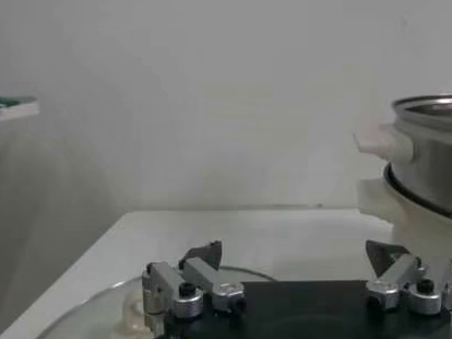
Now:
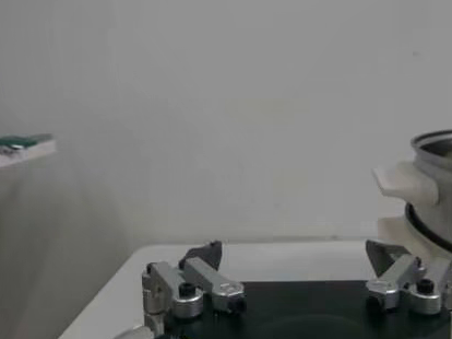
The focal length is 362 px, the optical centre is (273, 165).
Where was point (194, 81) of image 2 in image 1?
[182, 45]
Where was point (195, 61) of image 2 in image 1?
[183, 24]
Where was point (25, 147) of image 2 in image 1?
[7, 106]
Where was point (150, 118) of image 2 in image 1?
[136, 83]
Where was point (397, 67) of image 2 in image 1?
[388, 35]
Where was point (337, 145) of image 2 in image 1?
[325, 114]
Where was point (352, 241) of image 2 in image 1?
[334, 209]
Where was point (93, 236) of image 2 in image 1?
[80, 201]
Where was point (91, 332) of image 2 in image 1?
[75, 289]
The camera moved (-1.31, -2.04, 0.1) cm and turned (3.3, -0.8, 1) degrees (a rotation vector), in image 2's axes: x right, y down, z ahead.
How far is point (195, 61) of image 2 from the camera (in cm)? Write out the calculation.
Same point in image 1: (183, 24)
Lens distortion: small
With the camera's turn undone = (183, 24) rotated by (-3.3, 0.8, -1) degrees = (188, 49)
Shift in y = 49 − 61 = -12 px
Pixels from centre = 49 − 165 = -116 px
Depth = (focal length × move down − pixels from centre × move ahead) ÷ shift = (362 × (-2.04) − (-116) × 0.1) ÷ (-12) = (-738.48 − (-11.6)) ÷ (-12) = -726.88 ÷ (-12) = 60.6 cm
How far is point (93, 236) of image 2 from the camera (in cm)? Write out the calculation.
Same point in image 1: (80, 201)
Lens distortion: small
With the camera's turn undone = (80, 201) rotated by (-3.3, 0.8, -1) degrees = (86, 225)
Shift in y = 225 − 236 = -11 px
Pixels from centre = 225 − 165 = 60 px
Depth = (focal length × move down − pixels from centre × move ahead) ÷ shift = (362 × (-2.04) − 60 × 0.1) ÷ (-11) = (-738.48 − 6) ÷ (-11) = -744.48 ÷ (-11) = 67.7 cm
